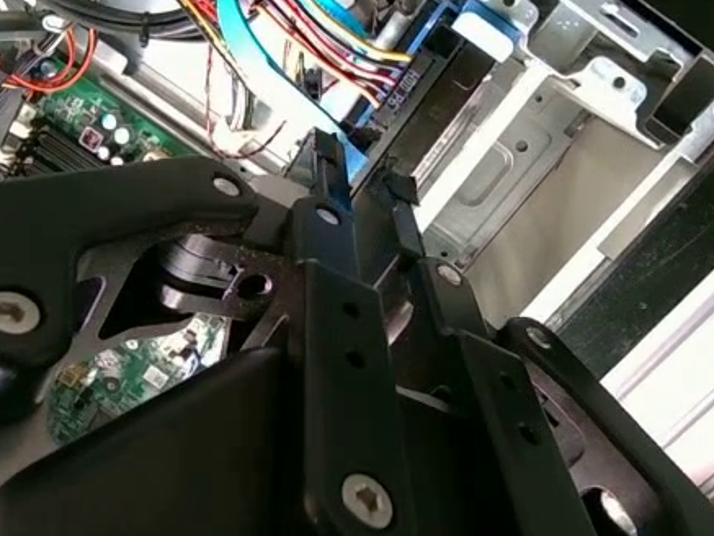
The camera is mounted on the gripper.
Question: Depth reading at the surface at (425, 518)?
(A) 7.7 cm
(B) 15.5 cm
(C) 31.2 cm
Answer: A

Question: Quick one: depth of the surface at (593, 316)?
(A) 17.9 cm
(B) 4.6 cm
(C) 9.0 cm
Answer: A

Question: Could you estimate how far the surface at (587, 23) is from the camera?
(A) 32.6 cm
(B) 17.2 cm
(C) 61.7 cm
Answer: B

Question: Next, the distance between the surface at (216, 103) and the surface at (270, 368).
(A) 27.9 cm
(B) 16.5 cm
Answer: A

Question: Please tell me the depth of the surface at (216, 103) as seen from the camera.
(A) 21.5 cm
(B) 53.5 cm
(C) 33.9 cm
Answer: C

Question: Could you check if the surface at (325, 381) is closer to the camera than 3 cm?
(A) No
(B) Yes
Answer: A

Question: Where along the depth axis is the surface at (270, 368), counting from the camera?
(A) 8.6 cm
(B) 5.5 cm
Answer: A

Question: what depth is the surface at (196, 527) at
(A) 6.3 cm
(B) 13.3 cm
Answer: A

